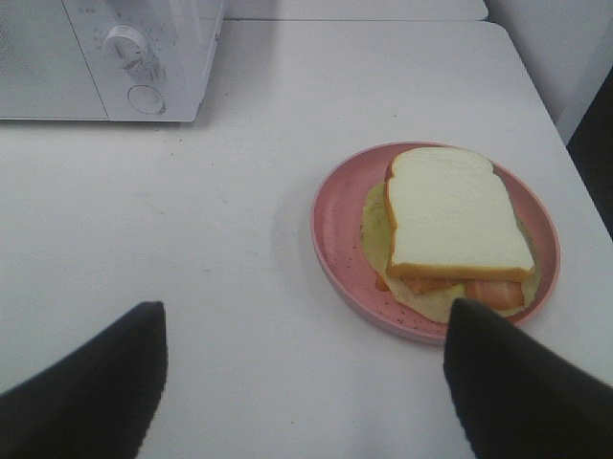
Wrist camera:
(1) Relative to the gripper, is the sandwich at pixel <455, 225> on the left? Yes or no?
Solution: no
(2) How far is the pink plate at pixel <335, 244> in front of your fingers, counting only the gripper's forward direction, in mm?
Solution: About 283 millimeters, forward only.
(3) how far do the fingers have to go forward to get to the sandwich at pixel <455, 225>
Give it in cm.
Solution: Close to 25.0 centimeters.
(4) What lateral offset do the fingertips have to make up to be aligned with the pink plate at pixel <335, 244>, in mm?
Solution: 32 millimeters right or so.
